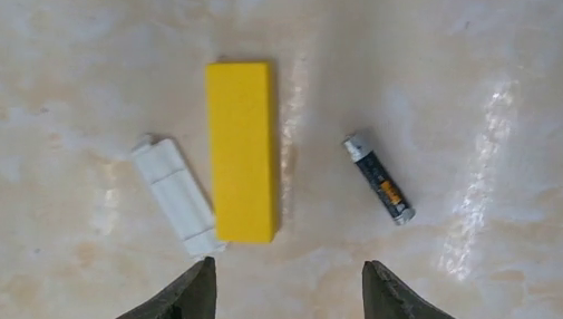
### What's the distance from my viewpoint to the point at <120, 271>?
Options: 0.471m | 0.240m
0.240m

### What is the depth value of the point at <308, 192>?
Options: 0.211m | 0.436m
0.211m

### What's the z-distance of the point at <294, 143> from the camera?
Options: 0.208m | 0.089m | 0.136m | 0.317m
0.208m

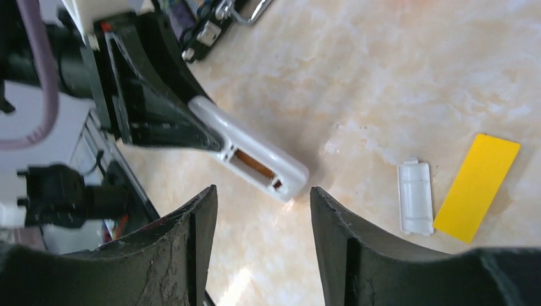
### What's the distance from my viewpoint to the point at <258, 46>?
Options: 0.592m | 0.989m | 0.354m
0.354m

### What is the depth value of the point at <281, 92>?
Options: 0.194m | 0.321m | 0.533m
0.321m

### What's the z-distance of the point at <200, 126> from the camera?
Options: 0.124m | 0.240m
0.240m

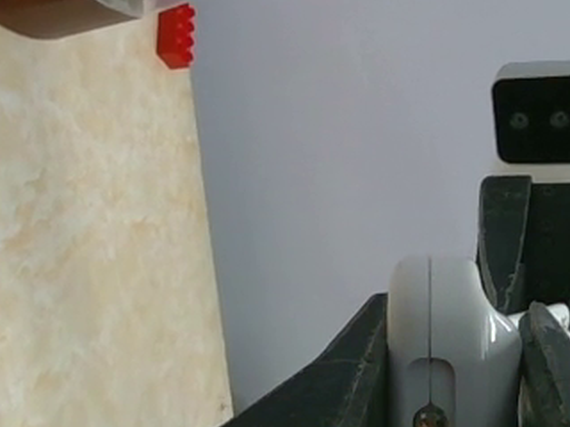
### What's the distance from my viewpoint to the point at <239, 64>?
Options: 0.864m | 0.337m | 0.210m | 0.539m
0.864m

### What is the depth value of the point at <348, 205>?
Options: 1.555m | 2.843m | 0.466m | 0.851m
0.851m

### What's the z-distance of the point at <191, 278> from the camera?
Options: 1.466m | 2.740m | 0.785m
0.785m

